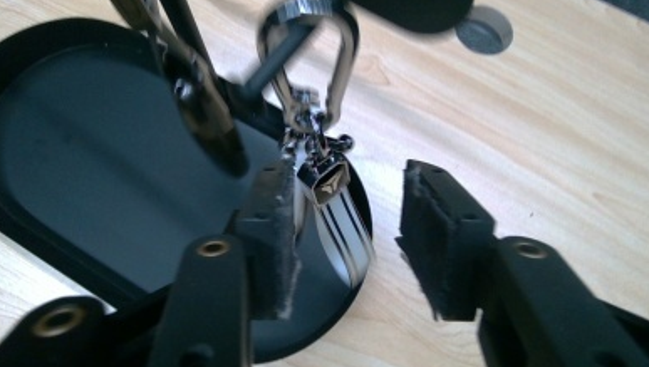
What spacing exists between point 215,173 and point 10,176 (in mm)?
142

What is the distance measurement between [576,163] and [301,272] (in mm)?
222

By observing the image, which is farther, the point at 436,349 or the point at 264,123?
the point at 264,123

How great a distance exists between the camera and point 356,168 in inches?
10.50

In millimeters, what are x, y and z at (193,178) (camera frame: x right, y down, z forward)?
(-92, -4, 255)

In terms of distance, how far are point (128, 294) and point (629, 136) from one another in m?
0.384

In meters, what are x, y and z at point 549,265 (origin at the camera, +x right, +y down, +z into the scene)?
(0.041, 0.015, 0.066)

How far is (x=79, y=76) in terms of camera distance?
10.66 inches

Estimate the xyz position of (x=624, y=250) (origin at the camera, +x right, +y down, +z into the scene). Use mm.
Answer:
(214, 48, 261)

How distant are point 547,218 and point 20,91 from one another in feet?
1.309

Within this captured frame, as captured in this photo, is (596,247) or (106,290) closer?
(106,290)

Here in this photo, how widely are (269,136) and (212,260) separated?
0.672 ft

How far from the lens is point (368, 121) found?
0.910ft

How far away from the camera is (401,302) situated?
0.797 ft

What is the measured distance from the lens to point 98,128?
0.261 m

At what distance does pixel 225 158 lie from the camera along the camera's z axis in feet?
0.655

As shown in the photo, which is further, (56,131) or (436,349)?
(56,131)

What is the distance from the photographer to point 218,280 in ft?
0.203

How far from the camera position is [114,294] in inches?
9.09

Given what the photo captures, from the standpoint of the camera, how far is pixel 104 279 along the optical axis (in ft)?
0.768

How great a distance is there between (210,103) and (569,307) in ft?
0.491

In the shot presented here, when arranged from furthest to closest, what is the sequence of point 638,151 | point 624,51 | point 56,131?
point 624,51
point 638,151
point 56,131

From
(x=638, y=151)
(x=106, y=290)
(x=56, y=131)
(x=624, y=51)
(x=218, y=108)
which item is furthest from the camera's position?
(x=624, y=51)
